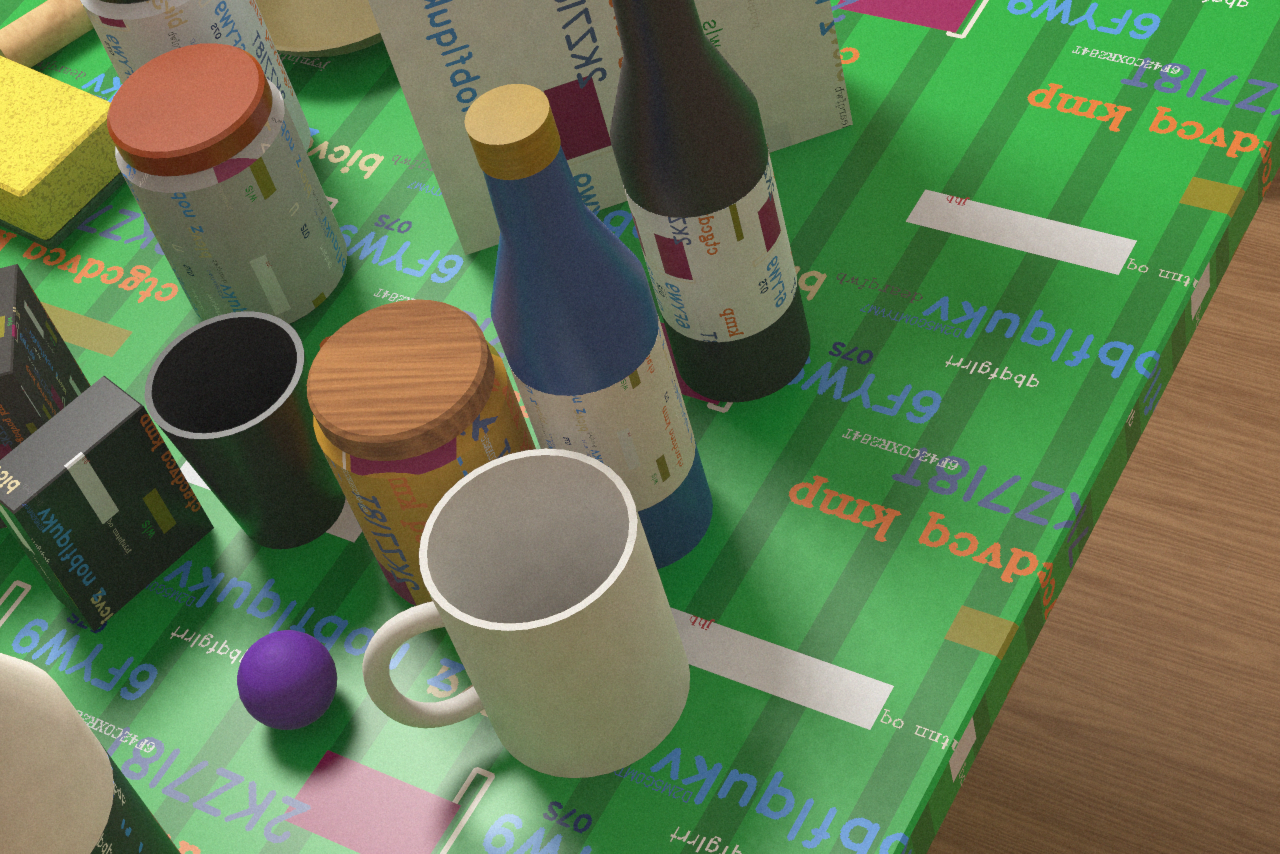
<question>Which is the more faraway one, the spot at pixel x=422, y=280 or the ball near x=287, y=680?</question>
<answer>The spot at pixel x=422, y=280.</answer>
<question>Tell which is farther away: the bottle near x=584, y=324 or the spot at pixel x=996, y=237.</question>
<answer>The spot at pixel x=996, y=237.</answer>
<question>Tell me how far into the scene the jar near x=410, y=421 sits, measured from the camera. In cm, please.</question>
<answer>86.4 centimeters.</answer>
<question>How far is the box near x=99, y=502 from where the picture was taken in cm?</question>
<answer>95.1 centimeters.</answer>
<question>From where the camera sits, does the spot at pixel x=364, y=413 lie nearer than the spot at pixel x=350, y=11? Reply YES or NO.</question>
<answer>YES.</answer>
